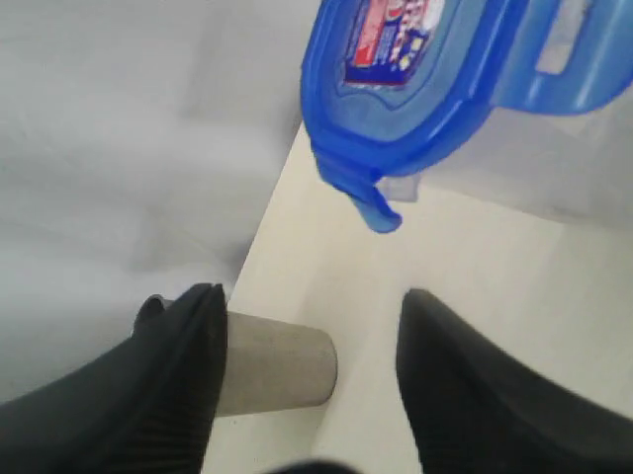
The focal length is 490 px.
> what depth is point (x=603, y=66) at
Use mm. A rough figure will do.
Roughly 82 millimetres.
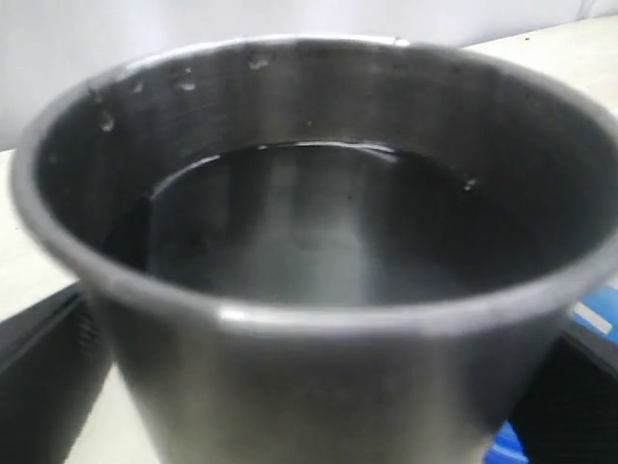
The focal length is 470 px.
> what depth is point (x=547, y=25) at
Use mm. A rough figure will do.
Roughly 682 millimetres.
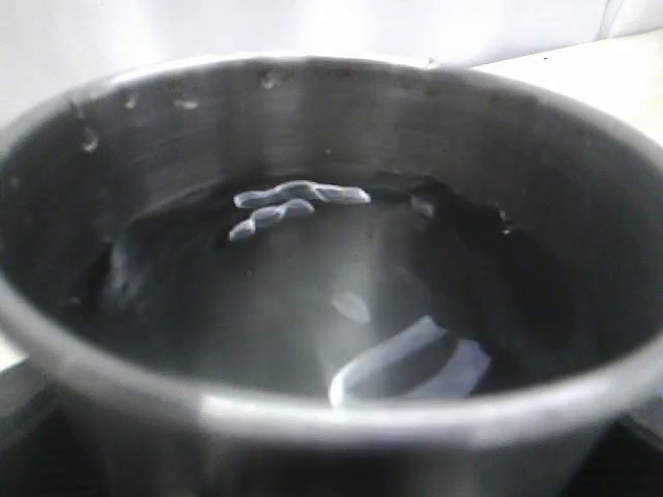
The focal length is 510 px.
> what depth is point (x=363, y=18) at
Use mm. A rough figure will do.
Roughly 491 millimetres.
